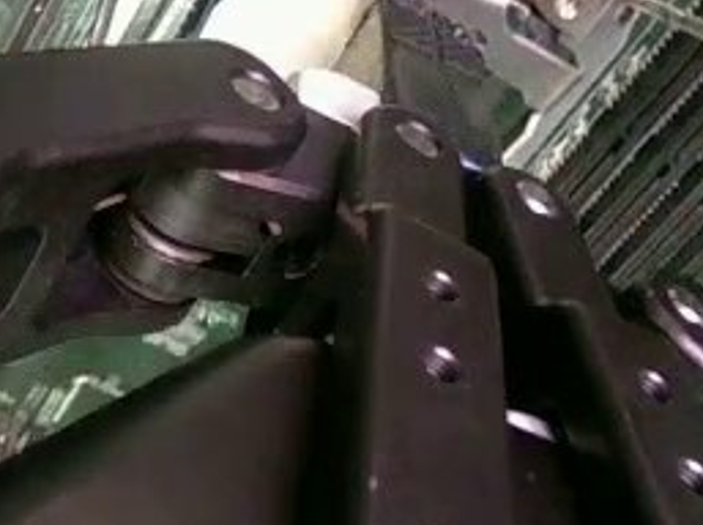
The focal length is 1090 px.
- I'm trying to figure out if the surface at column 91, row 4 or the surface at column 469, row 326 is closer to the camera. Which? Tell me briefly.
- The surface at column 469, row 326, I think.
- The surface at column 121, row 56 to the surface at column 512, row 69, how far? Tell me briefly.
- Roughly 79 mm.
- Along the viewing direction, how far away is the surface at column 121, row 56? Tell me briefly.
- 105 mm.
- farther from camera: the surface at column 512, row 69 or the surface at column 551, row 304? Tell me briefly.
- My answer is the surface at column 512, row 69.
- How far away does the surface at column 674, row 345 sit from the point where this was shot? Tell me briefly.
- Its depth is about 115 mm.
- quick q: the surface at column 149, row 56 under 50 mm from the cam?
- No.
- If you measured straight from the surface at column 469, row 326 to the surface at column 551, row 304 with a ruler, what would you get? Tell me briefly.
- Estimated: 16 mm.
